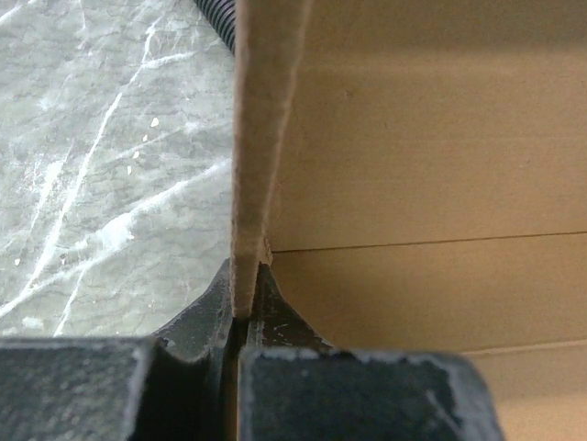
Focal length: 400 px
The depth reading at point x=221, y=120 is 217 mm.
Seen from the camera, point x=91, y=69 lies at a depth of 207 mm.
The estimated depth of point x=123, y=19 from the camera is 219 mm.
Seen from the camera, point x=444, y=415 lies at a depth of 31 mm.
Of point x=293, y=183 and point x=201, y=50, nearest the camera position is point x=293, y=183.
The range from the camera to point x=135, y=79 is 211 mm.
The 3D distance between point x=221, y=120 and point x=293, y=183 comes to 76 mm.
